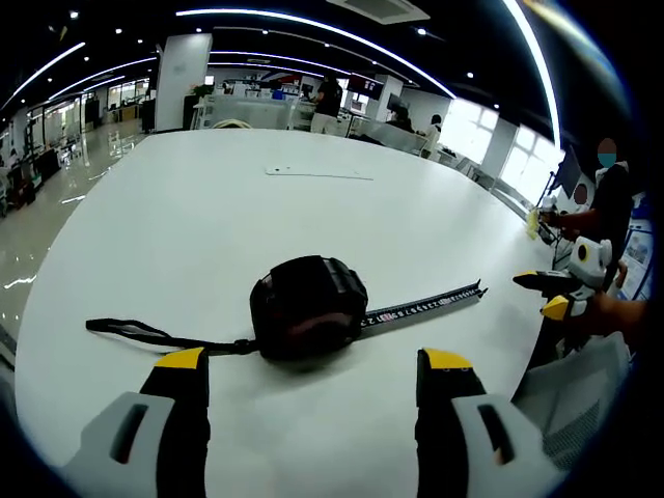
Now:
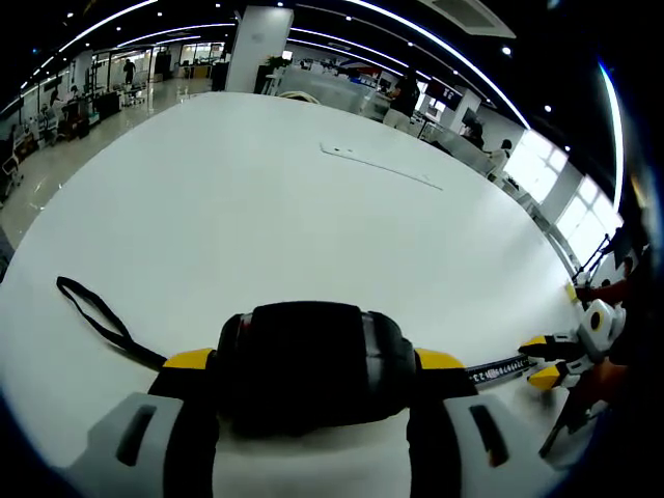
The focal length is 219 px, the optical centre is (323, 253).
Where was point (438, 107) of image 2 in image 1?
[361, 100]
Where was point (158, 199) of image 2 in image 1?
[151, 242]
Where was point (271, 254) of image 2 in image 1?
[256, 261]
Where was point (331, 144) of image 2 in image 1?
[271, 166]
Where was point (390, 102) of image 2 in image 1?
[315, 106]
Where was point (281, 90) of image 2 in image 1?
[213, 121]
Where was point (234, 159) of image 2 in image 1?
[200, 197]
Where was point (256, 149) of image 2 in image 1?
[214, 185]
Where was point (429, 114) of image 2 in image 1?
[354, 109]
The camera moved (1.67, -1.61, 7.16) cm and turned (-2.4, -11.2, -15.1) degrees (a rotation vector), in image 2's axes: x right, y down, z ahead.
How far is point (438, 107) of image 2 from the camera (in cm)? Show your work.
In image 1: (361, 100)
Lens distortion: too large to triangulate
Depth ≈ 256.2 cm
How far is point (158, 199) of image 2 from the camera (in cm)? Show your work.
In image 1: (151, 242)
Lens distortion: too large to triangulate
Depth ≈ 18.4 cm
